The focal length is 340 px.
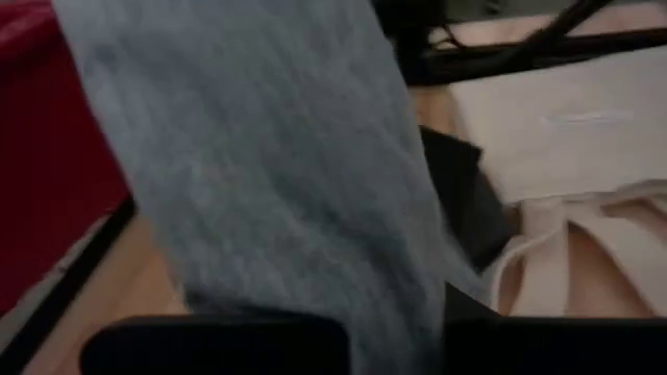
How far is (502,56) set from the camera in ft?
1.541

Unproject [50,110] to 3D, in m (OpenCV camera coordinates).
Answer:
(-0.294, -0.083, 0.344)

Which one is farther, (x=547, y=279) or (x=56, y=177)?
(x=56, y=177)

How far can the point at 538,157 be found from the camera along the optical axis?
1.128 ft

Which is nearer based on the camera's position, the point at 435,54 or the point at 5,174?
the point at 5,174

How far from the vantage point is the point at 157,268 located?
16.17 inches

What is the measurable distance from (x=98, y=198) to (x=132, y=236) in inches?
2.89

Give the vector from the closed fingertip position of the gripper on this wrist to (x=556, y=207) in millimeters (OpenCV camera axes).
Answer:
(195, -3, 202)

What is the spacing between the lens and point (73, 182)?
379mm

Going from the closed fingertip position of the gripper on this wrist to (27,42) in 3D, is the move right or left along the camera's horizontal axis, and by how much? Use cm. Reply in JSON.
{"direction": "left", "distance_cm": 29.4}

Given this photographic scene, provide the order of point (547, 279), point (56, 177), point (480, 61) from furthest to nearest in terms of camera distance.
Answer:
point (480, 61) → point (56, 177) → point (547, 279)

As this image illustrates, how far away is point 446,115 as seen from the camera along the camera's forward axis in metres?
0.466

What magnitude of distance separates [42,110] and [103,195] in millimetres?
115

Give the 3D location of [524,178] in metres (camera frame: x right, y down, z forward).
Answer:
(0.188, -0.012, 0.335)

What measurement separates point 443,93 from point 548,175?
218mm

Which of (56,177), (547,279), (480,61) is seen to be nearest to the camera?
(547,279)

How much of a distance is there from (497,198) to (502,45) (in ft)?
1.051

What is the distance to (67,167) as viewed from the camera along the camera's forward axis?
370 millimetres

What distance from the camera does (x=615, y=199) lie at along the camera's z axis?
31.0cm

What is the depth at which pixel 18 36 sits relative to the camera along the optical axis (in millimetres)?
294

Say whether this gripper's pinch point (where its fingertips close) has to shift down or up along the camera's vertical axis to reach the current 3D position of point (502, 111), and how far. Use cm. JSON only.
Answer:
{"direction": "up", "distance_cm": 11.1}

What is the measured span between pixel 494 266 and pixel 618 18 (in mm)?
483

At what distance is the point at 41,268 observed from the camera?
369mm

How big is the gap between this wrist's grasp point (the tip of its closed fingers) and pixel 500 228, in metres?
0.228

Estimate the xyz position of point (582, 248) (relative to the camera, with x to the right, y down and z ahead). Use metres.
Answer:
(0.221, 0.052, 0.300)

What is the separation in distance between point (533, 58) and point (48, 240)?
2.090 ft

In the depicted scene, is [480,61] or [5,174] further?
[480,61]
